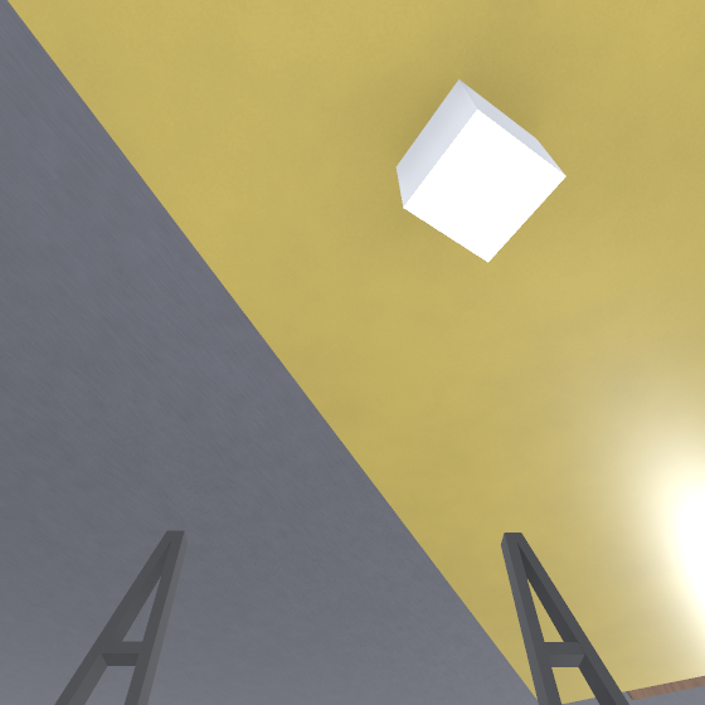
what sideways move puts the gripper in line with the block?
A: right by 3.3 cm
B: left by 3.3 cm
A
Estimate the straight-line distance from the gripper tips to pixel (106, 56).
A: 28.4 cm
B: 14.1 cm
B
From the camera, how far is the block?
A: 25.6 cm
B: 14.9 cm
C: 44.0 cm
B
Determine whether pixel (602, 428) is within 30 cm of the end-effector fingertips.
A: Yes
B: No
A
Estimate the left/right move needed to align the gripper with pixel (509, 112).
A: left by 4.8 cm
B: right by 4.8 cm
B
